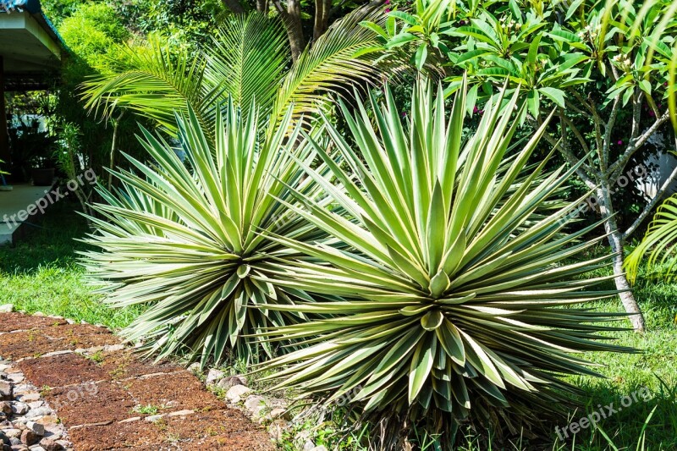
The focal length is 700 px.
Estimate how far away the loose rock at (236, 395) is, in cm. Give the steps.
Edge pixels: (227, 400), (247, 387)
True size ~ 13.9 cm
Apparent size = sqrt((247 - 227)**2 + (400 - 387)**2) = 24 px
Distance from the camera = focal length * true size / apparent size = 700 * 13.9 / 24 = 405.4 cm
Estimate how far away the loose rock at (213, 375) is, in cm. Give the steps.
Edge pixels: (206, 376), (224, 376)
True size ~ 10.9 cm
Apparent size = 224 - 206 = 18 px
Distance from the camera = focal length * true size / apparent size = 700 * 10.9 / 18 = 423.9 cm
